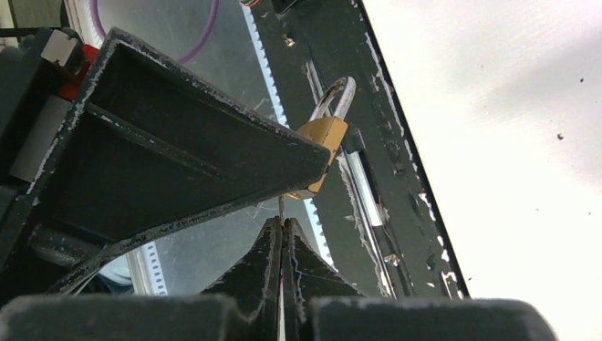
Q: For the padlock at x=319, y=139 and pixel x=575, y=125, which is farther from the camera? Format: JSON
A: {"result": "pixel x=575, y=125"}
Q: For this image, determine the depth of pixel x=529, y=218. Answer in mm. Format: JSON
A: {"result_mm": 274}
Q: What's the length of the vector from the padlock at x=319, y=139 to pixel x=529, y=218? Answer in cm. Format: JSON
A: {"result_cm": 19.8}
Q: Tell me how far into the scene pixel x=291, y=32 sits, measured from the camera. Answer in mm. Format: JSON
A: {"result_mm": 396}
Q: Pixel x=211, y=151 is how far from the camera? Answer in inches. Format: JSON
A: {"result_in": 5.1}
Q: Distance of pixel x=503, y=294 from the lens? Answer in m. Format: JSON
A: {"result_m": 0.290}
